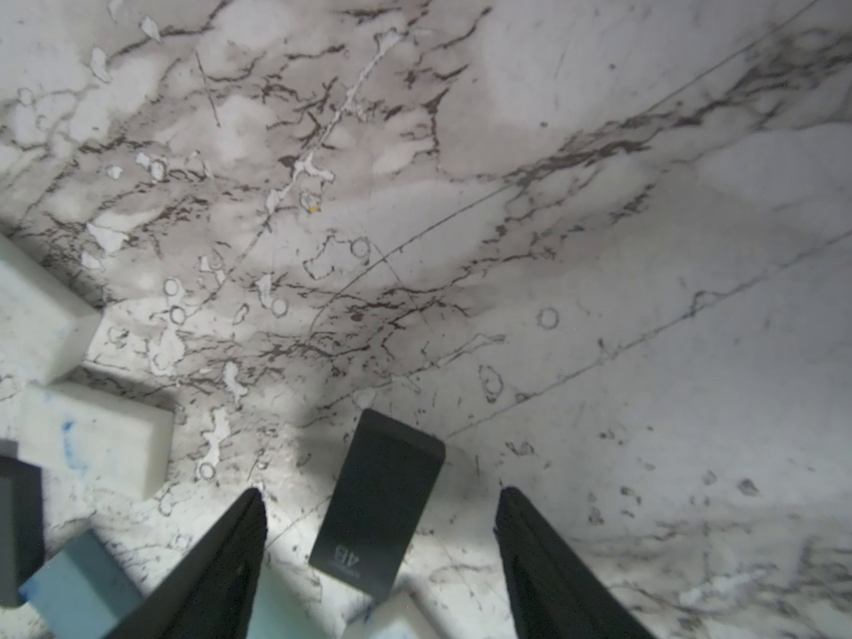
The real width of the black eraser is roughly 2.5 cm.
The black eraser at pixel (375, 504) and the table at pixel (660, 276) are 9.4 cm apart.
